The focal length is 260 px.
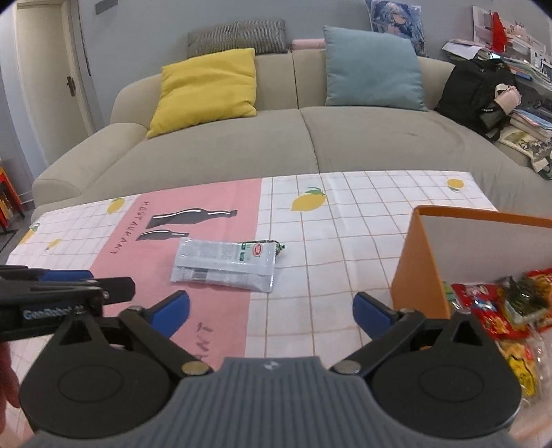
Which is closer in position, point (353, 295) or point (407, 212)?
point (353, 295)

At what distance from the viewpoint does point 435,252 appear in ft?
0.757

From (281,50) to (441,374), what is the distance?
129.3cm

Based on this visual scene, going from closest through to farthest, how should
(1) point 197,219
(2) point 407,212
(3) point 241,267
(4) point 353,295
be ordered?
(4) point 353,295
(3) point 241,267
(2) point 407,212
(1) point 197,219

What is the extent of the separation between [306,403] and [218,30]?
1.396 m

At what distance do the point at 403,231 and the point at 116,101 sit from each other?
1429 millimetres

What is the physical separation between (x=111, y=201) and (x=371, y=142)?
2.236 feet

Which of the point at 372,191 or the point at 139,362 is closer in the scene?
the point at 139,362

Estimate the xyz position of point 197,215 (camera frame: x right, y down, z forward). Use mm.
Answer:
(-132, -30, 443)

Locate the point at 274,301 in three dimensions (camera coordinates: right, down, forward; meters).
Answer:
(0.003, 0.079, 0.289)

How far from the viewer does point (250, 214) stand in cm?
42.9

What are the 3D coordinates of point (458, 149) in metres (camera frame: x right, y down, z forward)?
(0.521, -0.232, 0.560)

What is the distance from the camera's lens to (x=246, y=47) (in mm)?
965

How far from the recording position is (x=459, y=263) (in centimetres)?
23.1

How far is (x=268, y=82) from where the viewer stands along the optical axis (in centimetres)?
100.2

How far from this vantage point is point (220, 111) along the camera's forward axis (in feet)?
2.792

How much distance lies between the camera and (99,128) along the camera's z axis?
7.377 ft

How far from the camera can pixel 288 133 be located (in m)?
0.719

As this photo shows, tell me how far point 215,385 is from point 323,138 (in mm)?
713

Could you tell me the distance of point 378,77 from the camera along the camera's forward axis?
0.855m

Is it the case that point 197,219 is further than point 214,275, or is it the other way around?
point 197,219

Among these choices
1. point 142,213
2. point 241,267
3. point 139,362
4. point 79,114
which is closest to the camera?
point 139,362

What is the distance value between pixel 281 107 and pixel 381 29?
0.690 m
